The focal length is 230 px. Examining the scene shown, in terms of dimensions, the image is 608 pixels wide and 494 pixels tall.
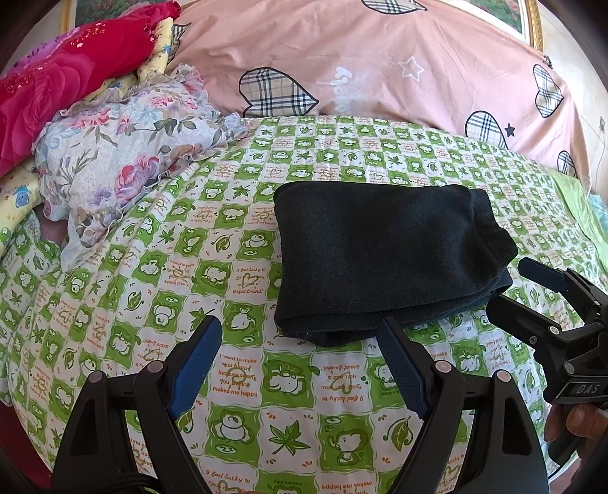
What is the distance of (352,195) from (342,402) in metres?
0.17

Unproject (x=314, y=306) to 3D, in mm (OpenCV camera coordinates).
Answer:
(10, 31, 141)

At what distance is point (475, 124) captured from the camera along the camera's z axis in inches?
15.85

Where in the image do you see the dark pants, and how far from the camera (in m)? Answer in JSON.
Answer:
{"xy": [380, 258], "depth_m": 0.164}

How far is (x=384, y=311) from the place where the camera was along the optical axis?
148mm

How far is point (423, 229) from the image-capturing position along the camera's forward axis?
0.583 ft

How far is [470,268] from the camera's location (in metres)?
0.16

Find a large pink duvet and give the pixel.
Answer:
(380,57)

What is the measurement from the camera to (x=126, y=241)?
24.5 centimetres

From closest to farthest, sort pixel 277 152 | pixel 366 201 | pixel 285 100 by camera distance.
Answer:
pixel 366 201 < pixel 277 152 < pixel 285 100

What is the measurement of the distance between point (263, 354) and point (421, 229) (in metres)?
0.16

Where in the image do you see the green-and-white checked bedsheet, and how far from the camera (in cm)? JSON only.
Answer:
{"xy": [236, 380], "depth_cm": 15.2}

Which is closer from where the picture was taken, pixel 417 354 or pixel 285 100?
pixel 417 354

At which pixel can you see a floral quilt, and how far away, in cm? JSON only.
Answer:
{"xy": [125, 152], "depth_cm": 27.1}

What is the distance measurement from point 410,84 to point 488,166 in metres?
0.25

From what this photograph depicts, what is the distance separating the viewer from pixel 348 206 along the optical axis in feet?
0.65

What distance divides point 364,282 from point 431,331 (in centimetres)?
9.2

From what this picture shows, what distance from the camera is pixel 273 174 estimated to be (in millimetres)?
334

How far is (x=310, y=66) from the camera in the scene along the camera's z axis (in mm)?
368

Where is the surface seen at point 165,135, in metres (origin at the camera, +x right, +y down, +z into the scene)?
(-0.233, -0.208, 0.321)

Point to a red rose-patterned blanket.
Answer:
[57, 84]

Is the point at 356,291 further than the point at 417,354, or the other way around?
the point at 356,291
